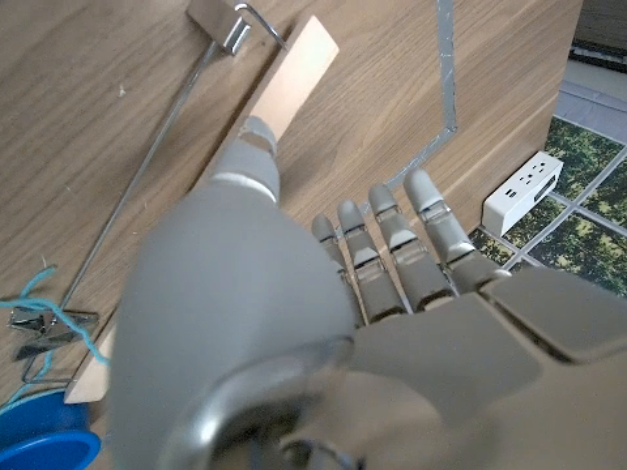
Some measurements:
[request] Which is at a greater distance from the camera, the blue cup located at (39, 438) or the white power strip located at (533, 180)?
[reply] white power strip
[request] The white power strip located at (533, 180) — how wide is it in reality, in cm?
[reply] 6.3
